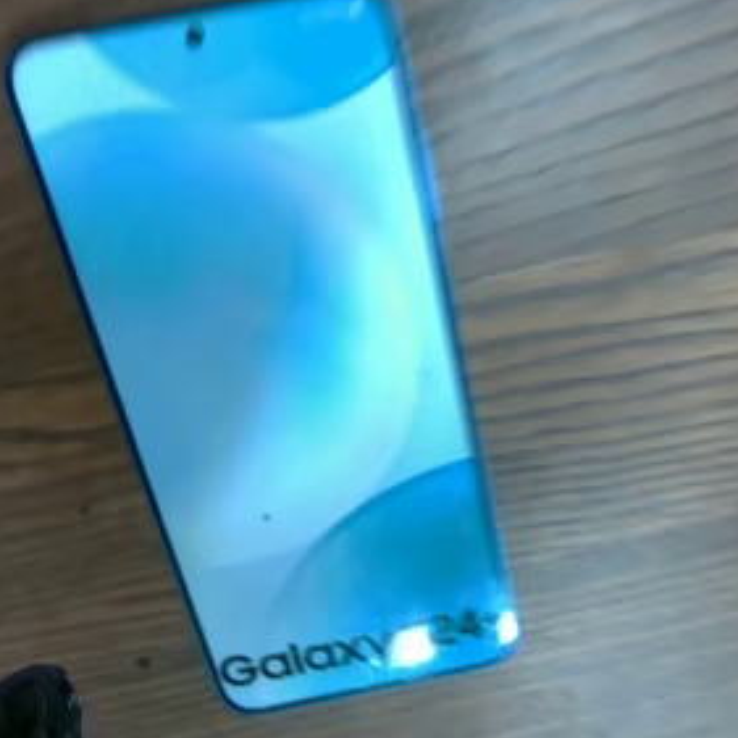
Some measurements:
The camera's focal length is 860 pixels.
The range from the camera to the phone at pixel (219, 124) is 16.4cm.
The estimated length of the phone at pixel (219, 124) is 15.5cm.
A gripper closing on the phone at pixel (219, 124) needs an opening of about 7.3cm.
